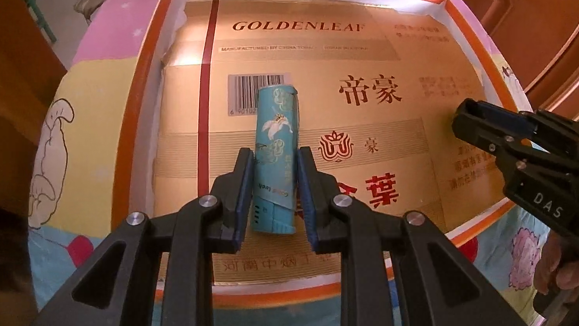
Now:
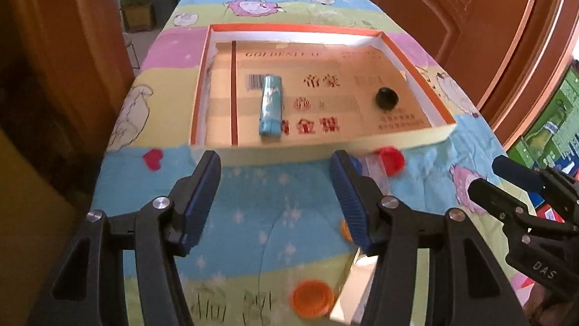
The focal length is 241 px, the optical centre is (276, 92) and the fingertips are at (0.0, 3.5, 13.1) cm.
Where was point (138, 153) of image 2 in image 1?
[61, 241]
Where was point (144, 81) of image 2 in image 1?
[65, 92]
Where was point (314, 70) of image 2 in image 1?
[356, 65]
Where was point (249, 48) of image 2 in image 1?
[241, 12]
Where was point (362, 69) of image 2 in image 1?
[428, 62]
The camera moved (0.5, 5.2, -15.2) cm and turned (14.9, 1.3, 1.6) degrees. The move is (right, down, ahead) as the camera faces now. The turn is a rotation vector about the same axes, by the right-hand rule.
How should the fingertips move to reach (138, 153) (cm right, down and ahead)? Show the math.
Same point in image 1: (61, 241)
Lens distortion: too large to triangulate
Depth ~ 20.1 cm
Right of the camera ~ -13.4 cm
Down from the camera ~ 5.9 cm
From the fingertips = (right, down, depth) - fingertips = (-13.4, 5.9, 20.1) - (0.0, 3.5, 13.1) = (-13.4, 2.4, 7.0) cm
If I closed now, would that point be between the fingertips? no
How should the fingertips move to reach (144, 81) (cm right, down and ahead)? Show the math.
Same point in image 1: (65, 92)
Lens distortion: too large to triangulate
Depth ~ 27.9 cm
Right of the camera ~ -17.1 cm
Down from the camera ~ -1.4 cm
From the fingertips = (right, down, depth) - fingertips = (-17.1, -1.4, 27.9) - (0.0, 3.5, 13.1) = (-17.1, -4.9, 14.8) cm
If I closed now, would that point be between the fingertips? no
